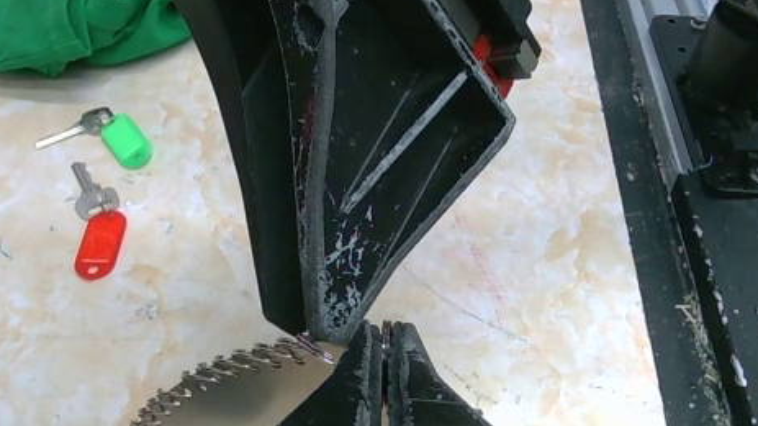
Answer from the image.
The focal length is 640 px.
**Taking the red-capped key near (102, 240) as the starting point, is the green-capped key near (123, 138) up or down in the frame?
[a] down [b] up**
b

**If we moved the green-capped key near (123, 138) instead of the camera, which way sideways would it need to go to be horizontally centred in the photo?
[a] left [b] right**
b

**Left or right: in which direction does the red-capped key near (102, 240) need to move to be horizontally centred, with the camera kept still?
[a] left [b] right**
b

